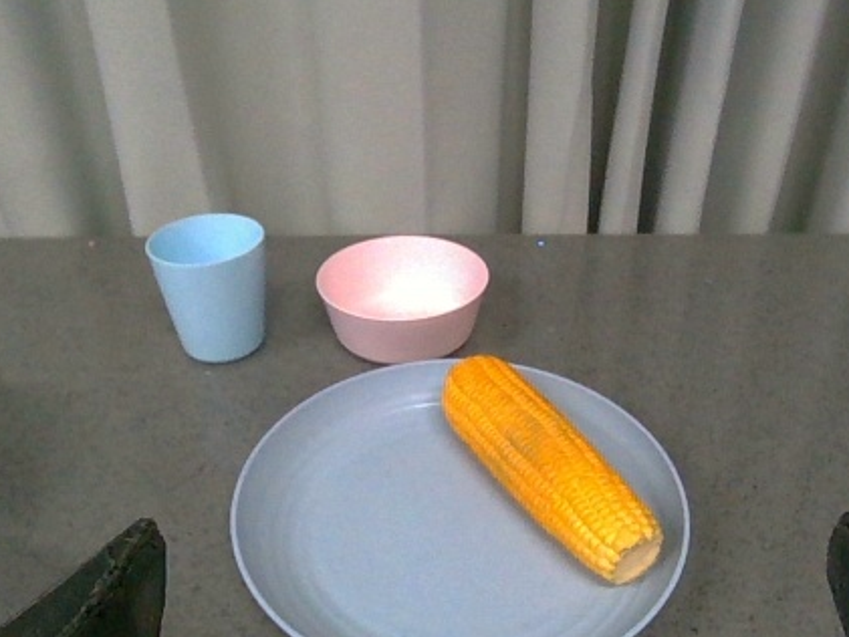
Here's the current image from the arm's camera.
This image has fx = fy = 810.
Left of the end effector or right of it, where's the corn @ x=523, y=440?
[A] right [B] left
A
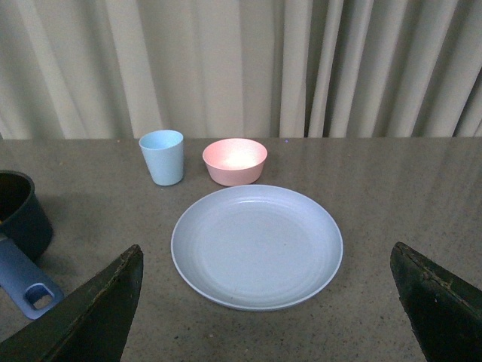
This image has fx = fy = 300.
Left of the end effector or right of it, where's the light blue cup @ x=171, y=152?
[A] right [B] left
B
